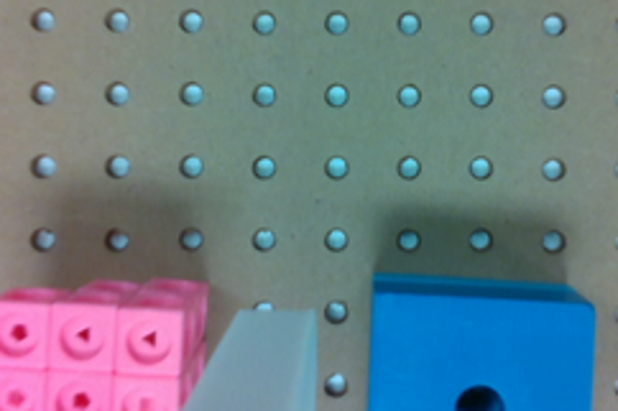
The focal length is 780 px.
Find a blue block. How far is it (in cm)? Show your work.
Location: (476, 356)
Endpoints: (370, 355), (590, 363)
Size in pixels = sqrt((590 - 370)^2 + (363 - 355)^2) = 220 px
Actual size ≈ 6.6 cm
Depth = focal length * actual size / size in pixels = 780 * 6.6 / 220 = 23.4 cm
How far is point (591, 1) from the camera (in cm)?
26.8
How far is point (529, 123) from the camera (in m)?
0.268
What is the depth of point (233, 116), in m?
0.267
